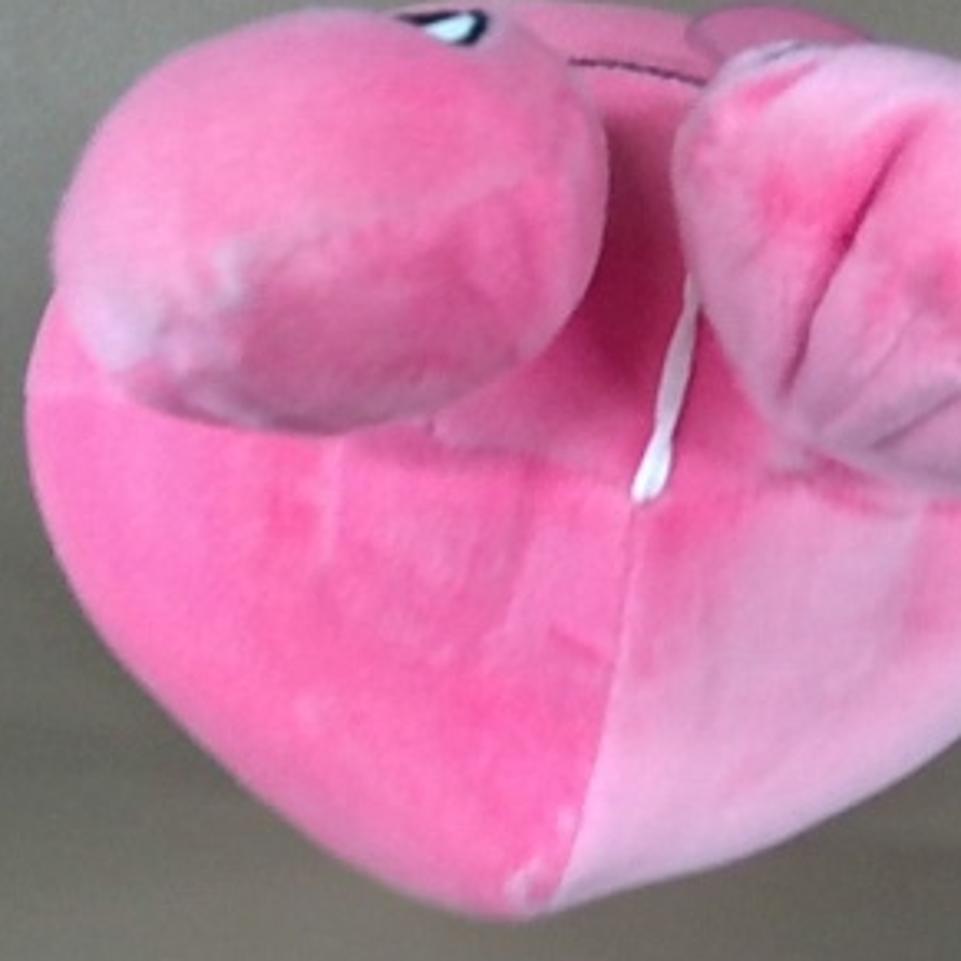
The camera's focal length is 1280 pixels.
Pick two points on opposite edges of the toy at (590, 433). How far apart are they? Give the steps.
Physical size ≈ 13.0 cm
Endpoints: (576, 902), (603, 8)
Apparent size = sqrt((603 - 576)^2 + (902 - 8)^2) = 894 px
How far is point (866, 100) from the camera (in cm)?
11.8
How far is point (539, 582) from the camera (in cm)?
16.0
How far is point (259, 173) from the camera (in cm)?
10.4
